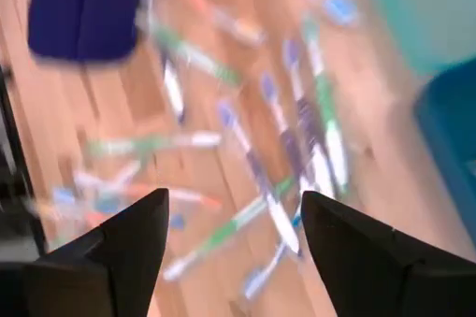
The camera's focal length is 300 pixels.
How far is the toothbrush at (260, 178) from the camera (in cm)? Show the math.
Actual size ~ 17.9 cm
Endpoints: (221, 102), (298, 253)
Size in pixels = sqrt((298 - 221)**2 + (253 - 102)**2) = 169 px
Depth = focal length * actual size / size in pixels = 300 * 17.9 / 169 = 31.8 cm
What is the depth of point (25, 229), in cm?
41.8
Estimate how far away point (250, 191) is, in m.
0.33
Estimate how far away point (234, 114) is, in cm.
33.5
